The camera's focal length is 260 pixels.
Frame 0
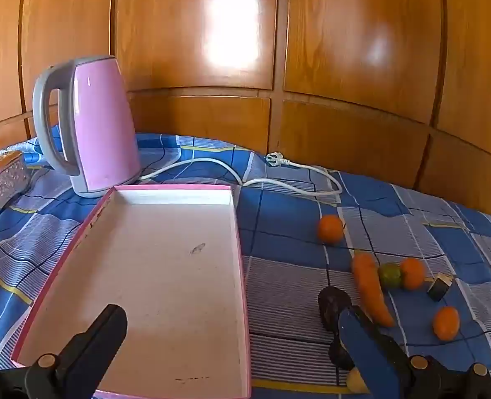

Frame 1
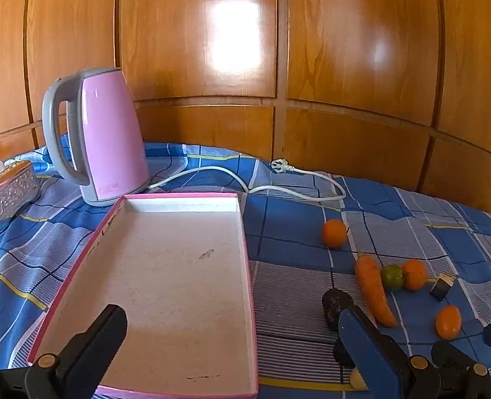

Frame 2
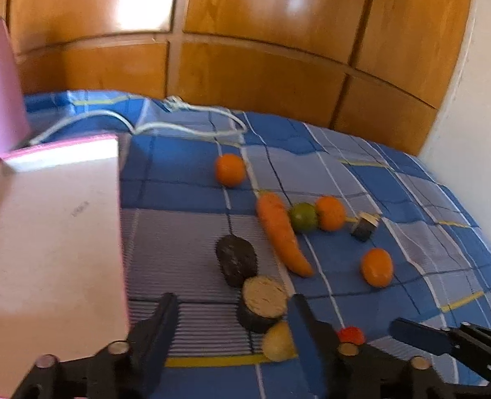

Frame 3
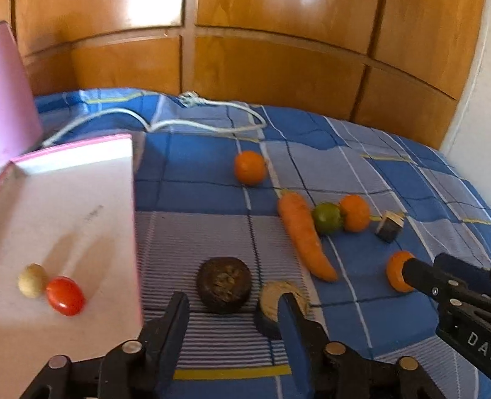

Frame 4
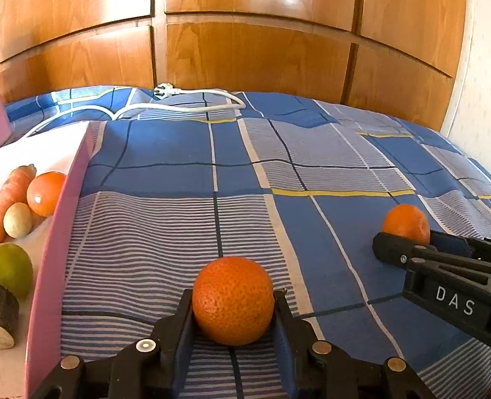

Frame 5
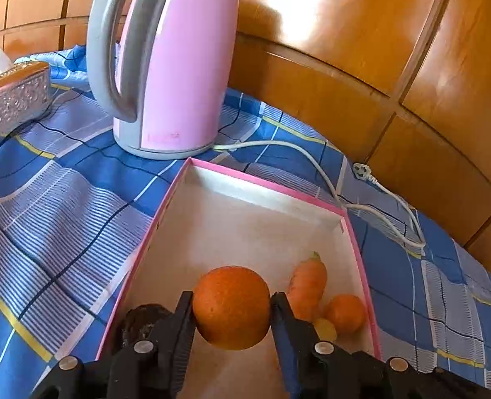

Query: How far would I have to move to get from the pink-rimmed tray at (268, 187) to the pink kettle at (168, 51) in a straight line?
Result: Best guess: 17.3 centimetres.
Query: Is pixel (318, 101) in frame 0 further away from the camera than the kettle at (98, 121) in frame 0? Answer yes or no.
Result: Yes.
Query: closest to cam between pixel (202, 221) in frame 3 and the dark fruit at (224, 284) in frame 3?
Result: Going with the dark fruit at (224, 284) in frame 3.
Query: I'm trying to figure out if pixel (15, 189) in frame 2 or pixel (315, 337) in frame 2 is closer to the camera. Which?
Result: Pixel (315, 337) in frame 2 is nearer the lens.
